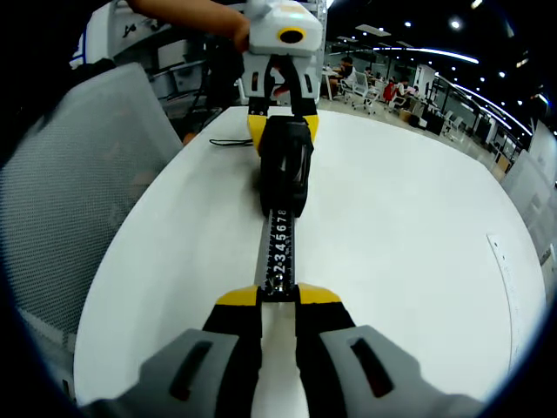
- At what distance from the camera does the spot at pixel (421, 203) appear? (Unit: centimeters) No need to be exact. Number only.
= 22
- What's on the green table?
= The table is white; a tape measure is over it.
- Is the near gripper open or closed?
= It is closed on the end of the measuring strip.
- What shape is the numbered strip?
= Long, narrow and straight
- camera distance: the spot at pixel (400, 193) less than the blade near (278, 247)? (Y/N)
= N
